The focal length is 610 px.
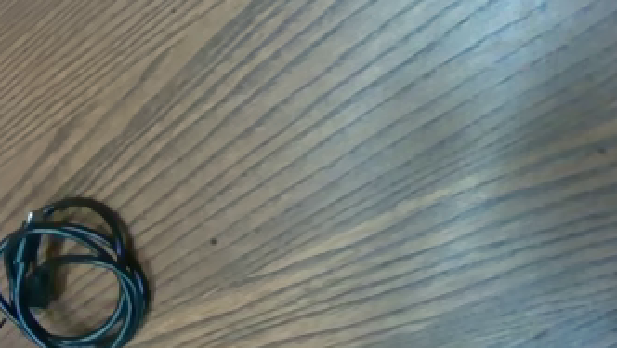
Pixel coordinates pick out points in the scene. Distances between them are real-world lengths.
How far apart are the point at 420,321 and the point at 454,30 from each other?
0.422ft

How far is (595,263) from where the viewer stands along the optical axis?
0.246 meters

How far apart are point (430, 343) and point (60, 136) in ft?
0.735

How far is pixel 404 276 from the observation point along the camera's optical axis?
27.5 cm

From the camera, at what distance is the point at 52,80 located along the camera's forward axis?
327mm

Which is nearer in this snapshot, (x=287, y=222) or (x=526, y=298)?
(x=526, y=298)

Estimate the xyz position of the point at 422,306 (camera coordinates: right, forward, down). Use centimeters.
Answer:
(5.1, 27.5, 5.9)

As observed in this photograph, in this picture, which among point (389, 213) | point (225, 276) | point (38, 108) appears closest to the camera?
point (389, 213)

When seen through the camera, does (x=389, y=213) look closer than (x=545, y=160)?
No

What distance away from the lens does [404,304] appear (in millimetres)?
278

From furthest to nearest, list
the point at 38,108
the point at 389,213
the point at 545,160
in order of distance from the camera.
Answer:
1. the point at 38,108
2. the point at 389,213
3. the point at 545,160

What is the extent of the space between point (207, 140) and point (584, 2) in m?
0.176

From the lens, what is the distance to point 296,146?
283mm

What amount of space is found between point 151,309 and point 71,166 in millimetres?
92

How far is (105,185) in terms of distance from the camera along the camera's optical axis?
1.070 feet

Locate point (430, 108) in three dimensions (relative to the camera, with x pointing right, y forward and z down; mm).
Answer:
(51, 258, -28)

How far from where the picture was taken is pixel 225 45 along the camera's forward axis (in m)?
0.286

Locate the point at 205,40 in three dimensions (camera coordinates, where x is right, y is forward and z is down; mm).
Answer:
(-50, 290, -65)

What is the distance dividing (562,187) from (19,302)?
0.918ft

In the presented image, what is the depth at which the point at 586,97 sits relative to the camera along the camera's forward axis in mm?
236

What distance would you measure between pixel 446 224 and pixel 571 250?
50mm

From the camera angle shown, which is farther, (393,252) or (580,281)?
(393,252)

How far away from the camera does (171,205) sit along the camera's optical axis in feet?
1.027
